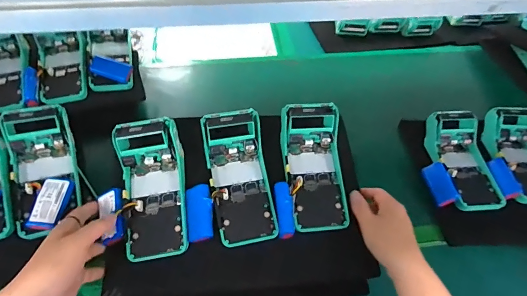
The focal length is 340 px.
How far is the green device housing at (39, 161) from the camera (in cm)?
46.3
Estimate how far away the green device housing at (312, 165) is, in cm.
47.5
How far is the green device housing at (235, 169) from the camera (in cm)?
45.9
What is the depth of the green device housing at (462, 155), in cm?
57.7
